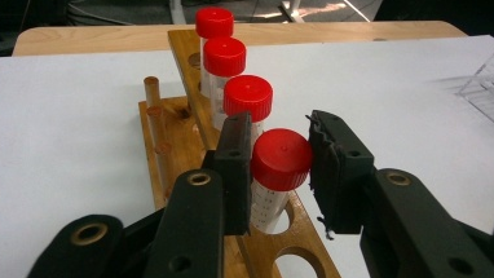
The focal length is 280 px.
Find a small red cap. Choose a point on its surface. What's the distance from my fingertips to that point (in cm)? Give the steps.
Where the fingertips would meet: pixel (278, 144), depth ≈ 11.4 cm
Small red cap: pixel (225, 52), depth ≈ 13.1 cm
Forward = object depth - fingertip depth = 13.1 - 11.4 = 1.7 cm
Right of the fingertips ≈ -2.3 cm
Down from the fingertips ≈ -4.2 cm
Total distance = √(forward² + right² + down²) = √(1.7² + (-2.3)² + (-4.2)²) = 5.1 cm
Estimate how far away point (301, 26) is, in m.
0.493
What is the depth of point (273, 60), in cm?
37.0
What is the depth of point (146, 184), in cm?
22.3
